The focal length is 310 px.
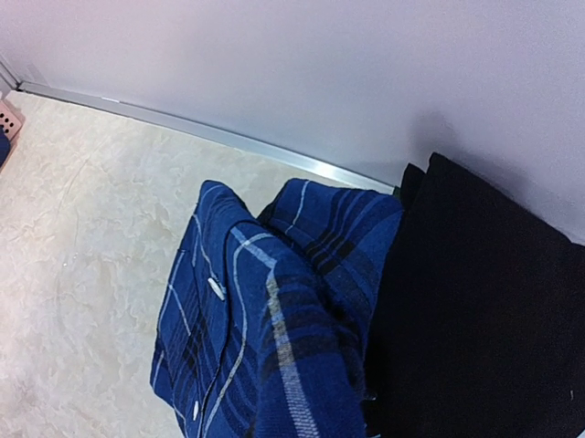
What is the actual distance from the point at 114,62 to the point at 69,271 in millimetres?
276

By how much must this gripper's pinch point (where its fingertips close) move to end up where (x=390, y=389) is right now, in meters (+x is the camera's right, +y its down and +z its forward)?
(0.063, 0.061, 0.086)

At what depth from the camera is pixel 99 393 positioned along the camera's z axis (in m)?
0.263

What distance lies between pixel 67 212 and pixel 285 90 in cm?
32.8

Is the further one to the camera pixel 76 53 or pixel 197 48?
pixel 76 53

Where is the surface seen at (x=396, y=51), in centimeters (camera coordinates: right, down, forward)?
(7.4, -12.1, 19.6)

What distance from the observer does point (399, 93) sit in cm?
22.9

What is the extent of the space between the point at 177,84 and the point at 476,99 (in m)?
0.318

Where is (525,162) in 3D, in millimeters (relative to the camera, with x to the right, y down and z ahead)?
(207, -49, 223)

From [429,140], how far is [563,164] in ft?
0.426

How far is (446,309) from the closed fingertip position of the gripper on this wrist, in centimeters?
14.5

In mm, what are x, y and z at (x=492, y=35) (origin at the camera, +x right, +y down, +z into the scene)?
(127, -117, 147)

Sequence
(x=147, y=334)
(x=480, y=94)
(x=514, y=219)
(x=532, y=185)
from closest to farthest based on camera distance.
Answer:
(x=480, y=94)
(x=514, y=219)
(x=532, y=185)
(x=147, y=334)

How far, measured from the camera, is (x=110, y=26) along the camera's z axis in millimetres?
268

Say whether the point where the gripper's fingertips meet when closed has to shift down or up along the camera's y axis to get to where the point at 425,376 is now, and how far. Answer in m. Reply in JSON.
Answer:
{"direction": "down", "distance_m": 0.054}

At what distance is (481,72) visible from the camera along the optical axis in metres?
0.176

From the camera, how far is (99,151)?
38.2cm

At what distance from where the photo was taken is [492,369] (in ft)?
0.574

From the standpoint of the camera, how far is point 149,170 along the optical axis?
0.365 m

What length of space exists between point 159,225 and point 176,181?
0.194ft

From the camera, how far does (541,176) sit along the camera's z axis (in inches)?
8.82

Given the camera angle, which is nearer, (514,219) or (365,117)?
(514,219)

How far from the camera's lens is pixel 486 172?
10.11 inches

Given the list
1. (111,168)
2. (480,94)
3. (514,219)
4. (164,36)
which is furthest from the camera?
(111,168)

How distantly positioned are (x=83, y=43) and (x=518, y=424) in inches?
24.68

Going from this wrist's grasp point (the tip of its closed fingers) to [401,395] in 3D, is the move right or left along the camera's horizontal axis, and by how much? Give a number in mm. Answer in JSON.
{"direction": "right", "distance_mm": 71}

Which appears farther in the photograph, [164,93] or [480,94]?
[164,93]
